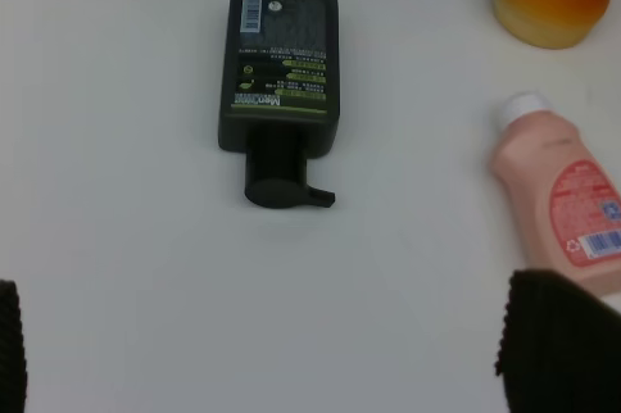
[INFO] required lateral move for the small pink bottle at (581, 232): right
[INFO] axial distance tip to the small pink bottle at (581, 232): 21.8 cm
